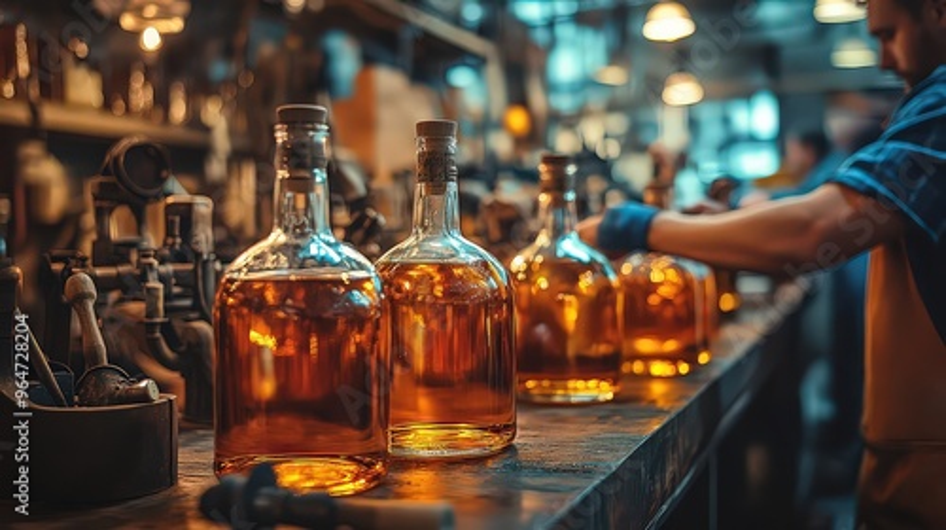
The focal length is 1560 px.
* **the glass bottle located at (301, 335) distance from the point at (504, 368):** 0.200 m
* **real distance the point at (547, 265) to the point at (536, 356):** 0.085 m
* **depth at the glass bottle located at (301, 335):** 1.049 m
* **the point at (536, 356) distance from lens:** 1.442 m
